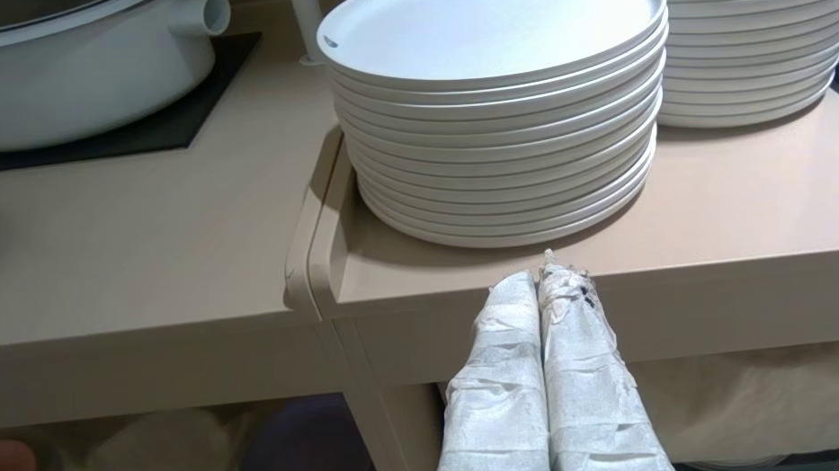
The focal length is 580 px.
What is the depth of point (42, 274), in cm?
43.9
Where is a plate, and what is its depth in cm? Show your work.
Location: (409, 40)
Edge pixels: (318, 40), (641, 40)
Size in pixels = 641 - 318 = 323 px
Real size ≈ 20.5 cm
Depth = focal length * real size / size in pixels = 580 * 20.5 / 323 = 36.8 cm
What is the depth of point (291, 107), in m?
0.616
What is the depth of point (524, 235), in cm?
38.3
